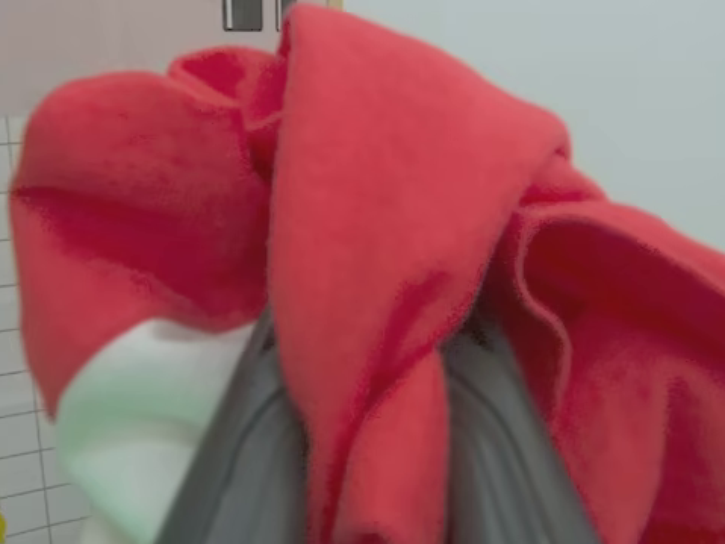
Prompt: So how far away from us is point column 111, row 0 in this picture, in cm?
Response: 70.1 centimetres

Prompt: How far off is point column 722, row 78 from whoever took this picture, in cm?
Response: 133.9 centimetres

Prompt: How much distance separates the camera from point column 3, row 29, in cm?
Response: 66.9 centimetres

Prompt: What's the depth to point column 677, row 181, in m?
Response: 1.366 metres

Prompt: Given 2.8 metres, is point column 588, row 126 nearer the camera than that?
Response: Yes

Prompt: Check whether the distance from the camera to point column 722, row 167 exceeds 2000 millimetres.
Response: No

